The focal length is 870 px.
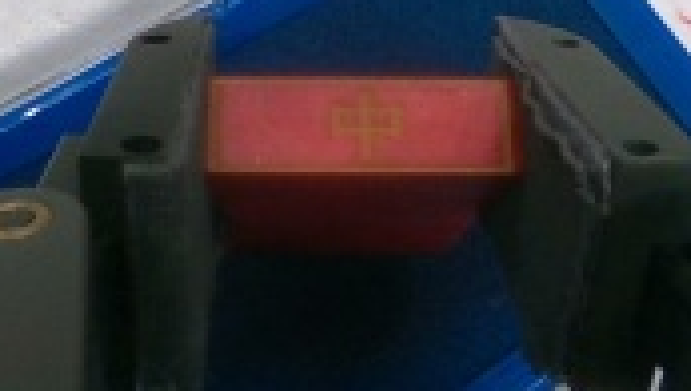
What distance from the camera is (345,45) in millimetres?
147

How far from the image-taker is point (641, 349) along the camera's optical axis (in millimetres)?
90

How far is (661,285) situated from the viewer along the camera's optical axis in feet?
0.28

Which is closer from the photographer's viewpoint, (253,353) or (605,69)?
(605,69)

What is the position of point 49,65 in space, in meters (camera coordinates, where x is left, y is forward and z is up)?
(0.054, 0.153, 0.024)

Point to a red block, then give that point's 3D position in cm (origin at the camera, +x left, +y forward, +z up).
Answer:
(361, 149), at (-0.2, 9.9, 0.5)

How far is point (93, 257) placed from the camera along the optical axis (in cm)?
7.5

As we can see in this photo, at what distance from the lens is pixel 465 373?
0.13m

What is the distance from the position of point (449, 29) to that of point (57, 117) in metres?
0.07

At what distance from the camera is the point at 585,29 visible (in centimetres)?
15.3

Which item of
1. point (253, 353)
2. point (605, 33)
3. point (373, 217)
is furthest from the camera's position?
point (605, 33)

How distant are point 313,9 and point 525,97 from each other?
0.06 meters

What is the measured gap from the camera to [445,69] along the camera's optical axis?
0.486 feet

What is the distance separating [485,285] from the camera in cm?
13.8

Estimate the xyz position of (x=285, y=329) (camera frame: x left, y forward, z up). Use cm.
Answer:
(0.9, 13.3, -2.0)
